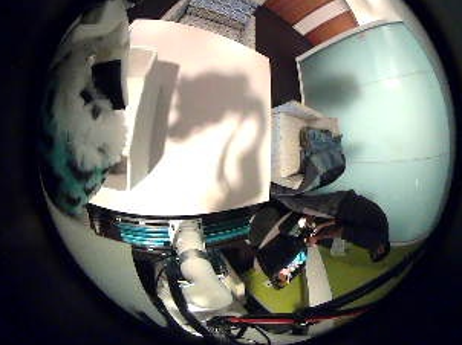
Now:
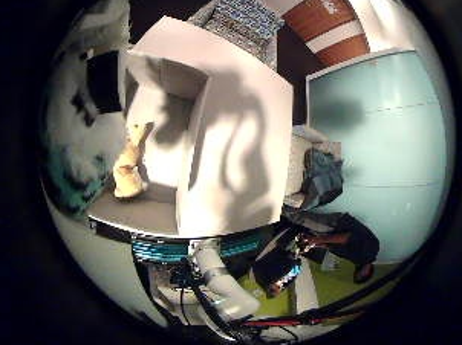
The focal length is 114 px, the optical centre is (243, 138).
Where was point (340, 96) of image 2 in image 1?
[332, 73]
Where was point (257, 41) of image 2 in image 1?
[235, 27]
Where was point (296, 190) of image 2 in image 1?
[293, 170]
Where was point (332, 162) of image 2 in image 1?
[330, 139]
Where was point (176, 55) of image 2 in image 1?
[144, 48]
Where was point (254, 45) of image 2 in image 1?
[232, 30]
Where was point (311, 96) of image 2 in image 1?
[303, 76]
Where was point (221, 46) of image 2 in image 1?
[185, 32]
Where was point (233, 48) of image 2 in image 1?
[198, 31]
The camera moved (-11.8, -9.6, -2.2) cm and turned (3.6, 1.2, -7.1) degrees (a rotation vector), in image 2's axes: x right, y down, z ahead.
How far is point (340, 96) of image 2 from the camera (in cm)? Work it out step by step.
Same point in image 1: (332, 73)
Lens distortion: too large to triangulate
Depth by eye ≈ 168.2 cm
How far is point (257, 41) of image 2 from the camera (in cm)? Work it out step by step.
Same point in image 1: (235, 27)
Lens distortion: too large to triangulate
Depth by eye ≈ 103.5 cm
